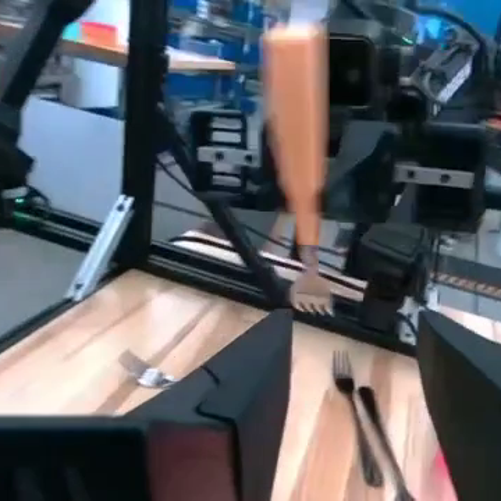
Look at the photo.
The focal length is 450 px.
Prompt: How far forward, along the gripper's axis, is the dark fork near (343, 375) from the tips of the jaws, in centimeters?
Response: Looks like 34.8 cm.

